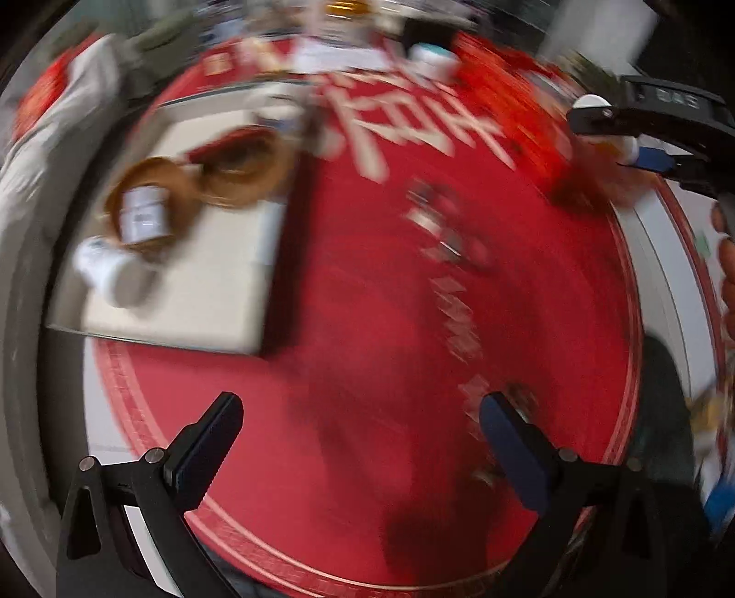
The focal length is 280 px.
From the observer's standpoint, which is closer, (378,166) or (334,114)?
(378,166)

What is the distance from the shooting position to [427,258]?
19.6 cm

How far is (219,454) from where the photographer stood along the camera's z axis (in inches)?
3.22

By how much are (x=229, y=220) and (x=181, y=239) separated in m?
0.043

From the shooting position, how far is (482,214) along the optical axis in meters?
0.215

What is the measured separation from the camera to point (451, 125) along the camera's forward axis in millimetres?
258

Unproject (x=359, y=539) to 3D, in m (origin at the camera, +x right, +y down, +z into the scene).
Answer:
(-0.001, 0.139, 0.134)

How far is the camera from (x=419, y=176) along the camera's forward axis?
223 mm

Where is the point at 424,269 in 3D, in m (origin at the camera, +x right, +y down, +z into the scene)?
(0.045, -0.032, 0.193)

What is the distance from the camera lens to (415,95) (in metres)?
0.276

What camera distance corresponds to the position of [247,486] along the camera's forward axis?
0.140 meters

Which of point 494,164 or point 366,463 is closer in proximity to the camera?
point 366,463

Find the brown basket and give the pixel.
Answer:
(151, 184)

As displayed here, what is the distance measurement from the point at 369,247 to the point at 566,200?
24.6cm

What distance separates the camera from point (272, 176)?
19.3cm

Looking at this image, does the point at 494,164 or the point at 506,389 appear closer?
the point at 506,389

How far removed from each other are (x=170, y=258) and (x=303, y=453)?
17.0cm

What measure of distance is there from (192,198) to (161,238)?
39 millimetres
